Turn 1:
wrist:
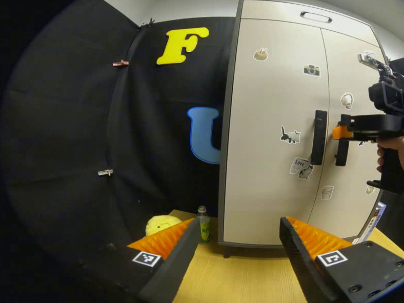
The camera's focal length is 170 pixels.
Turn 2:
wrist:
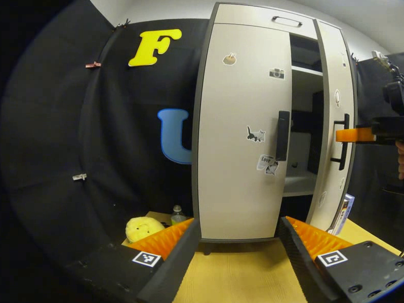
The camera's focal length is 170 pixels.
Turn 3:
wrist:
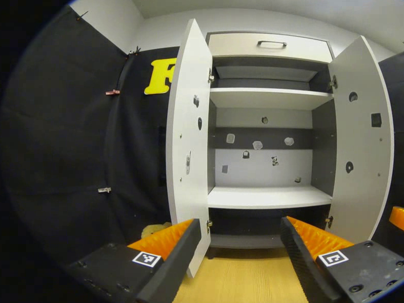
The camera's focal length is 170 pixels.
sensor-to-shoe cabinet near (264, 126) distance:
769 millimeters.
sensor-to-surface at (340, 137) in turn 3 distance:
406 millimeters.
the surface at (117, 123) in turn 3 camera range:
976 millimeters.
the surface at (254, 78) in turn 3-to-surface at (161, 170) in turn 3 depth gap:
240 millimeters.
